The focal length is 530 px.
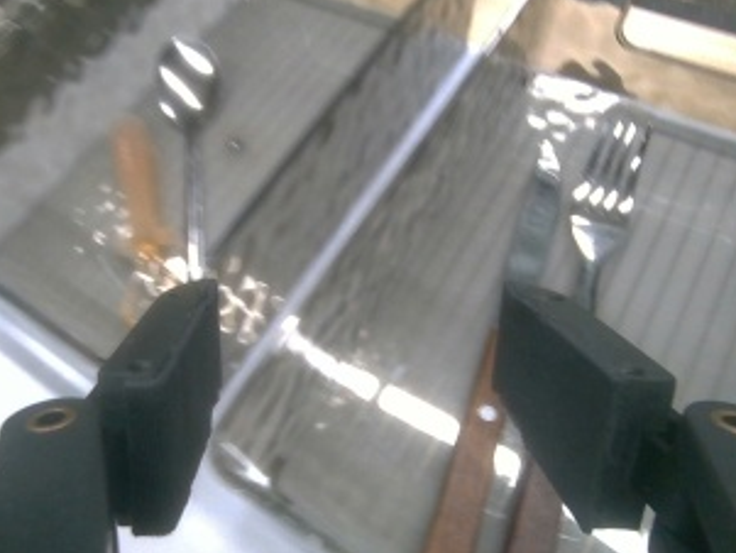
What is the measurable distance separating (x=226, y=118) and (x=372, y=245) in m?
0.153

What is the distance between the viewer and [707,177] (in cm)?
26.9

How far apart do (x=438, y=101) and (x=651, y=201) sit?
115 millimetres

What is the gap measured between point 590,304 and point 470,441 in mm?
83

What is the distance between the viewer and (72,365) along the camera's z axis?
0.741 feet

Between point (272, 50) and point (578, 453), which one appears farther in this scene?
point (272, 50)

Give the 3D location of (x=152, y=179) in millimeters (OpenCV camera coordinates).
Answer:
(-112, -50, 266)

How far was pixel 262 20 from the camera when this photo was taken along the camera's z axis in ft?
1.073

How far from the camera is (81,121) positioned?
0.290 m

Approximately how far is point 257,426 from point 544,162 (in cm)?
19.3

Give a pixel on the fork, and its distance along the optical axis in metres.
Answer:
[590, 201], 0.263 metres

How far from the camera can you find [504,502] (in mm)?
200

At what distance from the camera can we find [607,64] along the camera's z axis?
0.923ft

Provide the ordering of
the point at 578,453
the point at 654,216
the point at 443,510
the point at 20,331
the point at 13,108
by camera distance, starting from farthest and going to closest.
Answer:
the point at 13,108 > the point at 654,216 > the point at 20,331 > the point at 443,510 > the point at 578,453

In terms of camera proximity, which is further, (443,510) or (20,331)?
(20,331)

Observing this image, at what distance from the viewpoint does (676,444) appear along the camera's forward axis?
6.9 cm

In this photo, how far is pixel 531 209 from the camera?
0.261 m

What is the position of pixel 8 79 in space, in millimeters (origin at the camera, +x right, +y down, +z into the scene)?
(-222, -122, 306)
